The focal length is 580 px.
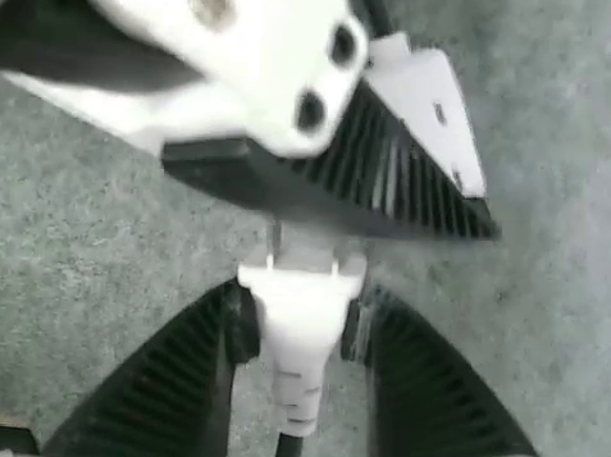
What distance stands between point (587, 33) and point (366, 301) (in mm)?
139

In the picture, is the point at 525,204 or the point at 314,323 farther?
the point at 525,204

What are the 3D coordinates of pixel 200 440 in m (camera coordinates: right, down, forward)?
(-0.015, 0.031, 0.088)

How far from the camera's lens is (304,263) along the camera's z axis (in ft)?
0.393

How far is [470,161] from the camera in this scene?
17.8 cm

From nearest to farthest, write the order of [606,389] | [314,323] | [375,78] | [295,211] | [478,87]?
[295,211]
[314,323]
[375,78]
[478,87]
[606,389]

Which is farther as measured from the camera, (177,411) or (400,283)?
(400,283)

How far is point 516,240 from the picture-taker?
210 mm

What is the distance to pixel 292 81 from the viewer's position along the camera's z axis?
0.066 meters

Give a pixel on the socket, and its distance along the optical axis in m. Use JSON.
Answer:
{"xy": [431, 104], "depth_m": 0.171}

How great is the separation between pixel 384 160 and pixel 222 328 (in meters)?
0.047

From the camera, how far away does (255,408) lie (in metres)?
0.210

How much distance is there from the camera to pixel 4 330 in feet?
0.623

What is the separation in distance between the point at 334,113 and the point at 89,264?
0.458 feet

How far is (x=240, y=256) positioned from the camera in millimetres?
195

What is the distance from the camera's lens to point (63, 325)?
0.192 meters

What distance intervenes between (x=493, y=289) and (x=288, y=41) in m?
0.173

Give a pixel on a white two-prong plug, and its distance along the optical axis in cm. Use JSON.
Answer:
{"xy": [297, 334], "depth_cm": 12.2}

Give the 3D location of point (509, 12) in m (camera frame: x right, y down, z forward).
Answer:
(0.067, -0.072, 0.185)
